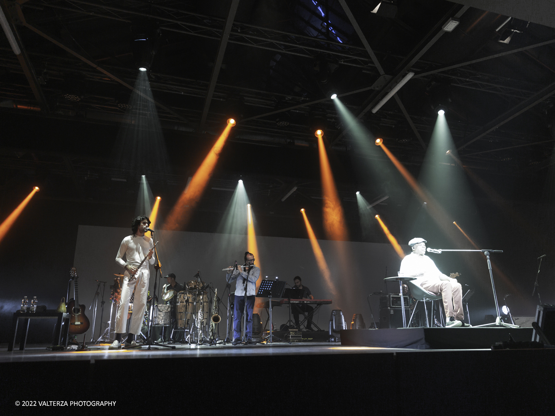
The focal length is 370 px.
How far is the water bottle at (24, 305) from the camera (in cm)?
607.8
